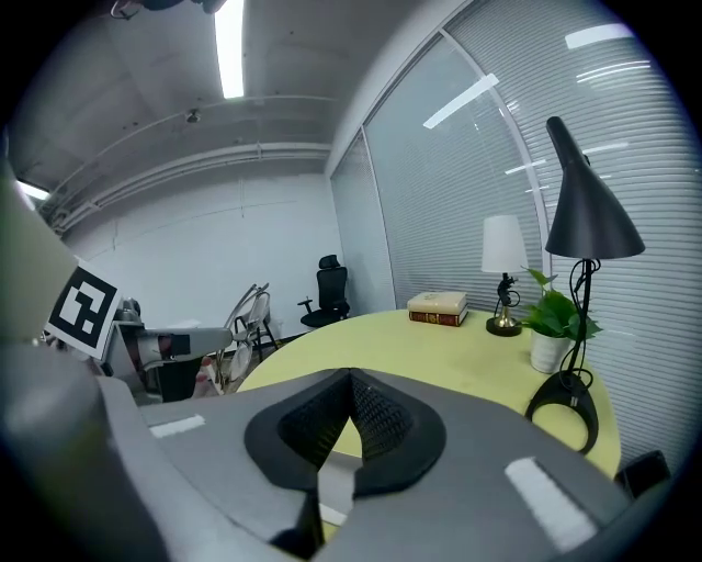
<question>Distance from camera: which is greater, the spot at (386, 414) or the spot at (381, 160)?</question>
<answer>the spot at (381, 160)</answer>
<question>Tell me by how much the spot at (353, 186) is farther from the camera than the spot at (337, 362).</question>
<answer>1.3 m</answer>
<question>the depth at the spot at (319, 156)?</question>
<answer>2.1 m</answer>
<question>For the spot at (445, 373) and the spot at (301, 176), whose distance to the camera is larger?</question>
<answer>the spot at (301, 176)</answer>
